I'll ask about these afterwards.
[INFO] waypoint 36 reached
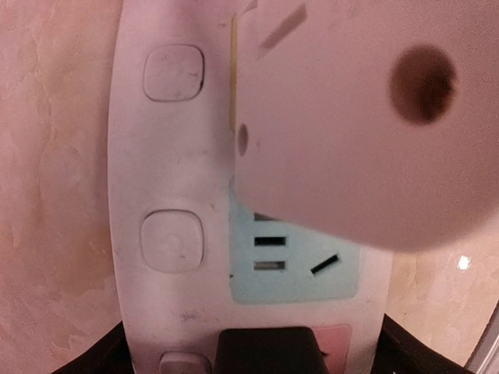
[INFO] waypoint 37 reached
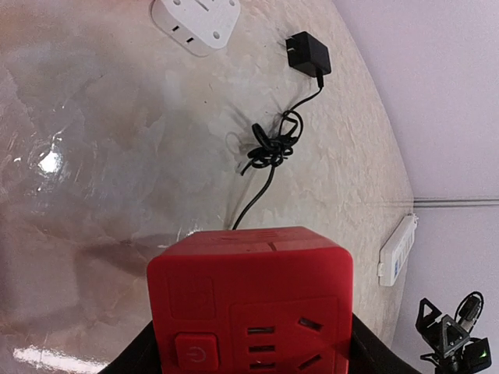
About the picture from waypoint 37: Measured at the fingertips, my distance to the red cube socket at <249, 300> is 0.034 m.
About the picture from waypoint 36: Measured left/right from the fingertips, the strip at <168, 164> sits 0.021 m to the left.
